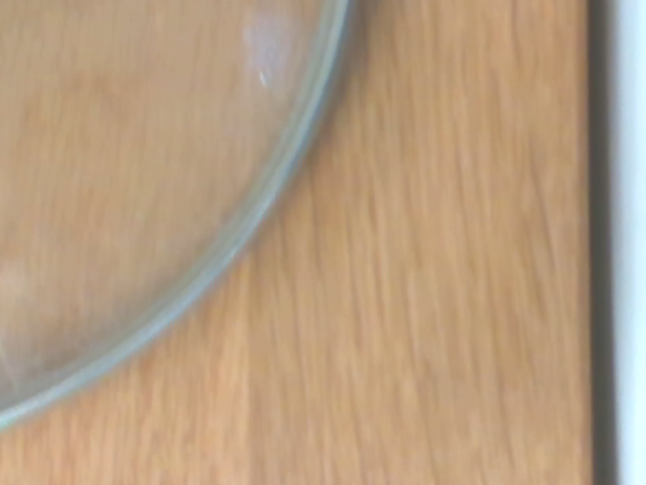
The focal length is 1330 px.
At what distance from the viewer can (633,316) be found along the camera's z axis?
202mm

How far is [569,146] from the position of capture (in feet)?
0.666

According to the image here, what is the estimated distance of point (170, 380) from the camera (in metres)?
0.199

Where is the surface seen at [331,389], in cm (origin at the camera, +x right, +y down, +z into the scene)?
(0.1, 2.2, 19.7)

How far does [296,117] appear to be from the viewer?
20.2 centimetres

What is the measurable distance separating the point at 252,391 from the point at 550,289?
0.155 ft

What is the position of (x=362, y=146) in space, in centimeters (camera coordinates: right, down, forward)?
(0.6, -1.5, 20.3)

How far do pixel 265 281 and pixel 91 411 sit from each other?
1.27 inches

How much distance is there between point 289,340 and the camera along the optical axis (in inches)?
7.83

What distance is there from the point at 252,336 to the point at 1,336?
1.49 inches

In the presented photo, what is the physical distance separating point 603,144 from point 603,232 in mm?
14

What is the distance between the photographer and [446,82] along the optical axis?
0.205 meters

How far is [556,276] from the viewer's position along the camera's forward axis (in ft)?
0.653

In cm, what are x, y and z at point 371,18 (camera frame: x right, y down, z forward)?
(0.7, -3.4, 20.5)

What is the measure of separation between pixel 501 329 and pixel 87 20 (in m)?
0.079

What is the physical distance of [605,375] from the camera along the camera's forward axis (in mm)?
201

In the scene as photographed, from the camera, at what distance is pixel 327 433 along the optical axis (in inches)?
7.72

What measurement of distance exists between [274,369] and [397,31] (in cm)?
5.5
